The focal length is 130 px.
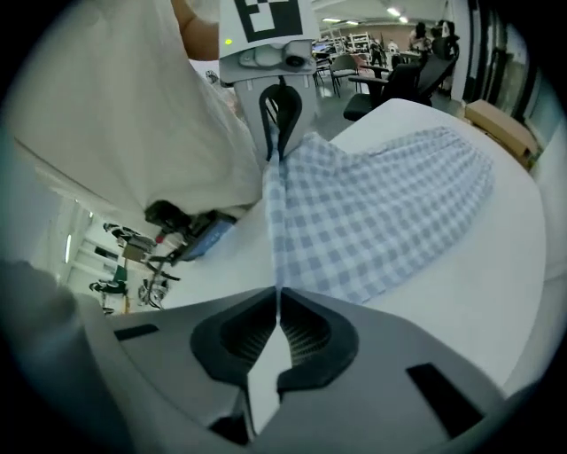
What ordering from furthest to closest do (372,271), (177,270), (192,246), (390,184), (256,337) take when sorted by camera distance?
1. (177,270)
2. (192,246)
3. (390,184)
4. (372,271)
5. (256,337)

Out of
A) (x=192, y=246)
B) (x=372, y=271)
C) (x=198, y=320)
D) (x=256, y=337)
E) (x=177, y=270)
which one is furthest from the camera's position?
(x=177, y=270)

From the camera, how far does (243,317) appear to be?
6.3cm

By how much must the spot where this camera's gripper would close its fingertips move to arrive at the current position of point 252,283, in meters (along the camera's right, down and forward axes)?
(-0.039, 0.046, 0.100)

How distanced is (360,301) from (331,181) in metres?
0.181

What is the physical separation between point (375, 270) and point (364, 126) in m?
0.347

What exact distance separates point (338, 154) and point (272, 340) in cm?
31.1

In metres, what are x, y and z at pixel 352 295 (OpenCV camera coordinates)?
(0.089, 0.090, 0.143)

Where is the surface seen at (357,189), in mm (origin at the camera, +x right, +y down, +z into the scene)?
(128, -57, 202)

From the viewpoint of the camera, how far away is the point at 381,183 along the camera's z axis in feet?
0.601

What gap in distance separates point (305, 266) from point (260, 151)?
0.517 ft

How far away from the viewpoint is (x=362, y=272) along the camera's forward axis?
150mm

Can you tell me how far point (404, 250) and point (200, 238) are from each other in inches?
13.23

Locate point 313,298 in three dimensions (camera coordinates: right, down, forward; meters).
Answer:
(0.022, 0.052, 0.084)

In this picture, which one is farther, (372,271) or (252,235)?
(252,235)

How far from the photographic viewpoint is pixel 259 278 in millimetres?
207

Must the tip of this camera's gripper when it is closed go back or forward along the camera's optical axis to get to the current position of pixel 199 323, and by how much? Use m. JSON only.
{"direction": "back", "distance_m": 0.060}

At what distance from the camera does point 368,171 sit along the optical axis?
0.196 metres

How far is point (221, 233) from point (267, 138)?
0.210 metres

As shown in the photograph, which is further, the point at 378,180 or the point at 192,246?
the point at 192,246

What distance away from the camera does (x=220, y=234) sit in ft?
0.892

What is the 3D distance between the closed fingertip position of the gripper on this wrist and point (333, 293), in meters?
0.092

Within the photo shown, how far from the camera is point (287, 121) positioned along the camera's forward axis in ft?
0.484

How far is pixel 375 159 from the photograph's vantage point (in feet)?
0.659

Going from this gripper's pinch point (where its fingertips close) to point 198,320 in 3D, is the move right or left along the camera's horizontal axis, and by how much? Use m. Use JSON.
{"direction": "left", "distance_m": 0.031}

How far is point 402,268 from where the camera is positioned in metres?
0.133

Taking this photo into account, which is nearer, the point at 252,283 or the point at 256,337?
the point at 256,337
